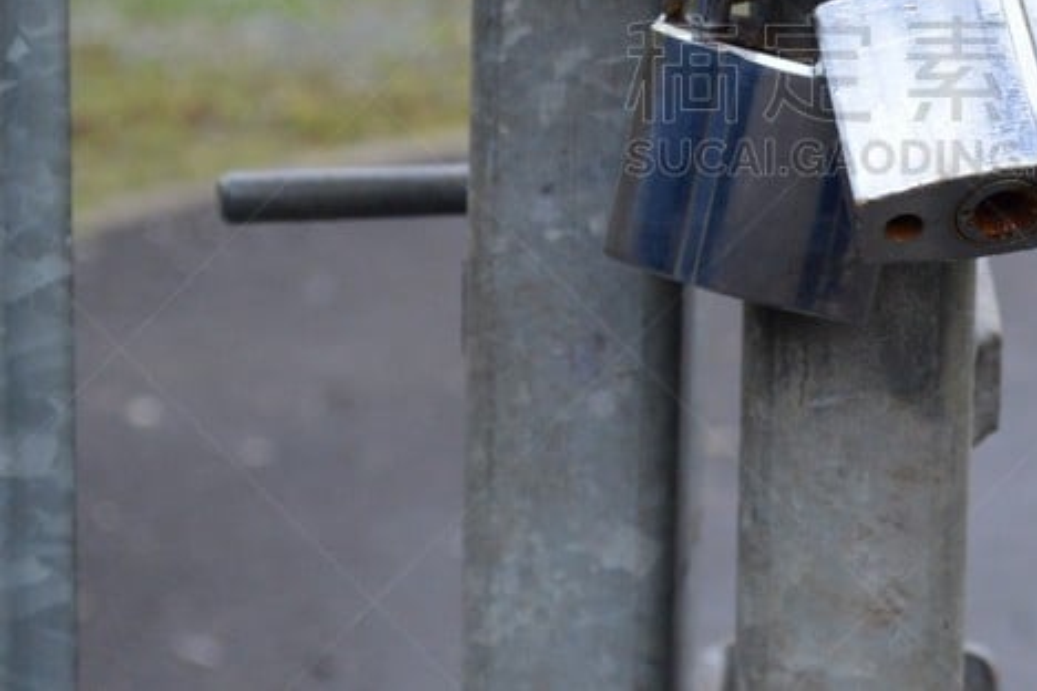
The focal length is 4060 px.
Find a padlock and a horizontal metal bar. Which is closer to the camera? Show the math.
Padlock: at (747, 142), depth ≈ 71.5 cm
Horizontal metal bar: at (342, 193), depth ≈ 88.4 cm
Compare the depths: 71.5 < 88.4
Closer to the camera: padlock
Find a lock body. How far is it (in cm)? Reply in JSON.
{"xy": [982, 114], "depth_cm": 66.2}
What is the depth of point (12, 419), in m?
0.720
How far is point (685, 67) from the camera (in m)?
0.715
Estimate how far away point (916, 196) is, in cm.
65.5
